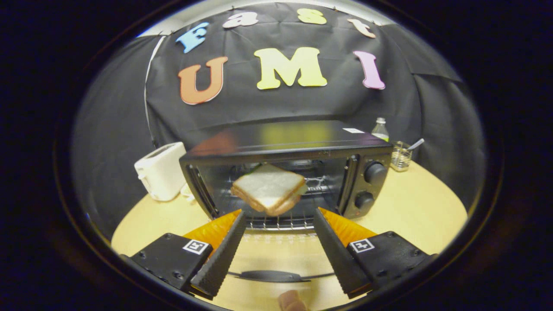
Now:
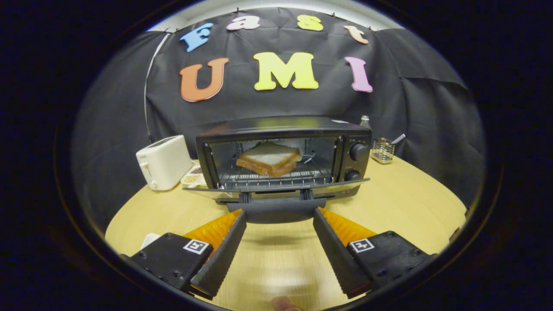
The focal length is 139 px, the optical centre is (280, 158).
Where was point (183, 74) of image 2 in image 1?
[182, 76]
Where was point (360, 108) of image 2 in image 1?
[373, 106]
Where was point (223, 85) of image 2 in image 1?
[224, 85]
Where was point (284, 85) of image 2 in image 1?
[289, 83]
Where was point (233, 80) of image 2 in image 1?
[234, 80]
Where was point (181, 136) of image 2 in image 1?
[180, 144]
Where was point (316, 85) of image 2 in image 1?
[324, 82]
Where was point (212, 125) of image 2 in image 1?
[215, 129]
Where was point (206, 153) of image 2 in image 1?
[193, 175]
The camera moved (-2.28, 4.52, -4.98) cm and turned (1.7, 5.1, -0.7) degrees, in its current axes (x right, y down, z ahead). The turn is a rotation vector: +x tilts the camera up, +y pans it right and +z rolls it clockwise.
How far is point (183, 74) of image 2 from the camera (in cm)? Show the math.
Same point in image 1: (182, 76)
Lens distortion: too large to triangulate
Depth ≈ 52.1 cm
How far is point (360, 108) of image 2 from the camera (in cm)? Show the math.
Same point in image 1: (373, 106)
Lens distortion: too large to triangulate
Depth ≈ 67.5 cm
